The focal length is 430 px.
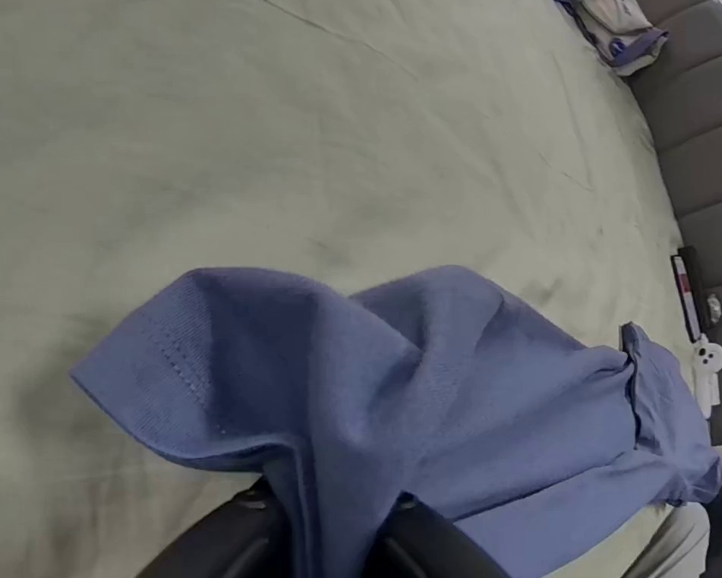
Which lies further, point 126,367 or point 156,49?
point 156,49

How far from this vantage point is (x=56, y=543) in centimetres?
8.3

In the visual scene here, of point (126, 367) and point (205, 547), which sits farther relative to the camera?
point (126, 367)

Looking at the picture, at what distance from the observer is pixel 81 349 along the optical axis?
10.3 cm

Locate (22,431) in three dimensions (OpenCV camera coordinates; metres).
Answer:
(-0.089, 0.038, 0.087)

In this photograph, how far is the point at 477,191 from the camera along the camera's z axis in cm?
25.0

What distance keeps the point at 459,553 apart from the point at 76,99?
0.549 ft

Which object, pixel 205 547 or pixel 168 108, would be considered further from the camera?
pixel 168 108

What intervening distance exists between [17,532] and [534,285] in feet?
0.93

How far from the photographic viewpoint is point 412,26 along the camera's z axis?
0.26 m

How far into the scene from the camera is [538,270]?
0.28 metres

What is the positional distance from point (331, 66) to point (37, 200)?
152mm

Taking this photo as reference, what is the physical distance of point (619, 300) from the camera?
38.1 cm

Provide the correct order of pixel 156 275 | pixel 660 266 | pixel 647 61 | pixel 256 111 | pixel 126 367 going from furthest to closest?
pixel 647 61, pixel 660 266, pixel 256 111, pixel 156 275, pixel 126 367

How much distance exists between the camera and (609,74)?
74.6 cm

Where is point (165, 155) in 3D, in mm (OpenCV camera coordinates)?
(-66, -46, 133)

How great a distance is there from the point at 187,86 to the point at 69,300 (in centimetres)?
9.2

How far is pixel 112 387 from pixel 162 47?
0.425 ft

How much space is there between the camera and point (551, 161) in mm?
348

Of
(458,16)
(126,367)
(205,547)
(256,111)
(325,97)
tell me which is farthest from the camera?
(458,16)

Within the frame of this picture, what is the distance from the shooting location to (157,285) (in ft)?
0.40

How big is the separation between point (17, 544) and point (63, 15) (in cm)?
17.9

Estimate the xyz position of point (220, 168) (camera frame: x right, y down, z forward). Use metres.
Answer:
(-0.050, -0.043, 0.146)
